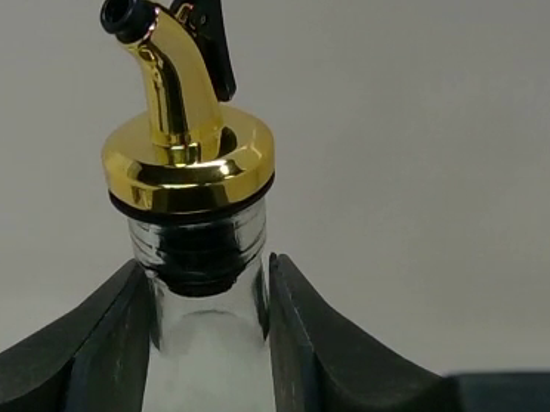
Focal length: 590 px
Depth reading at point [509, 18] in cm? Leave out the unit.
35.5

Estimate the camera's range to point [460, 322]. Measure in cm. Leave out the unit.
50.0

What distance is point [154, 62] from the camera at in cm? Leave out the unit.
9.5

